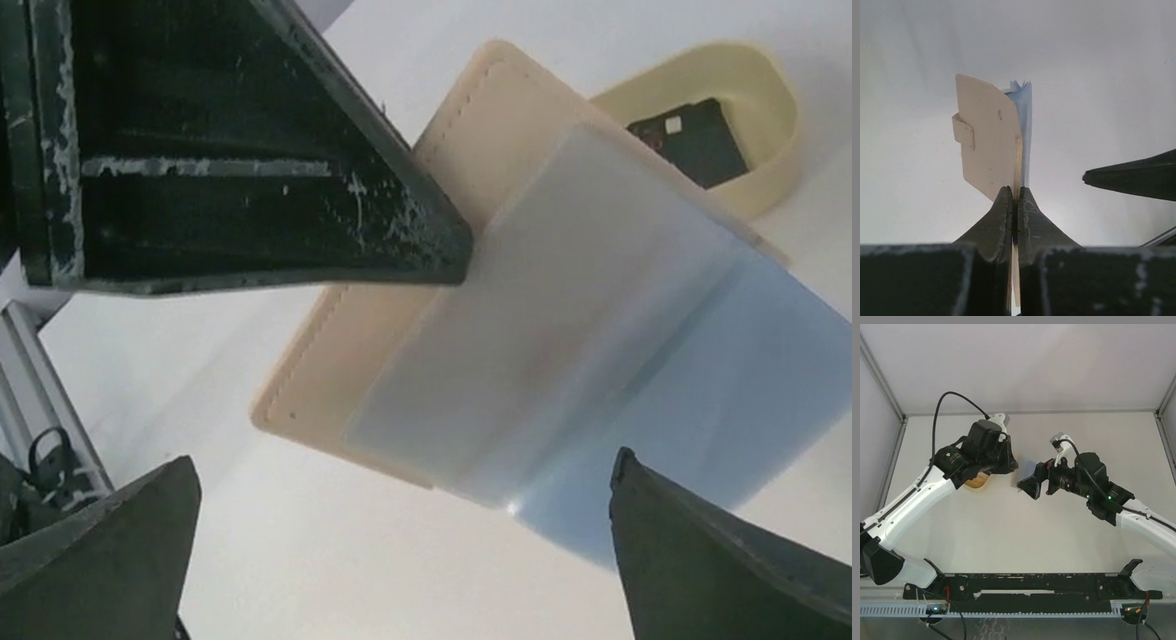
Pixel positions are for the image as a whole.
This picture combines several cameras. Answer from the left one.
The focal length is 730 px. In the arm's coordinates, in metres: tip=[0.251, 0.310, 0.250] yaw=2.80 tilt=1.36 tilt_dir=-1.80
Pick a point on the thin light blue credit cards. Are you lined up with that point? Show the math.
Thin light blue credit cards: at (688, 375)
Spot straight below the gripper: (641, 623)
Offset right in the picture ≈ 0.054 m
Offset up in the picture ≈ 0.034 m
Picture right, in the arm's axes = (cos(yaw), sin(yaw)) = (cos(2.80), sin(2.80)) = (-0.942, 0.335)
Picture up, in the arm's axes = (-sin(yaw), cos(yaw)) = (-0.335, -0.942)
Move = offset right × picture right + offset up × picture up = 0.054 × (-0.942, 0.335) + 0.034 × (-0.335, -0.942) = (-0.062, -0.014) m
New position = tip + move = (0.251, 0.310) + (-0.062, -0.014) = (0.189, 0.296) m
Distance to move = √((-0.062)² + (-0.014)²) = 0.064 m
Lined up (within 0.02 m)? 0.064 ≥ 0.02, so no
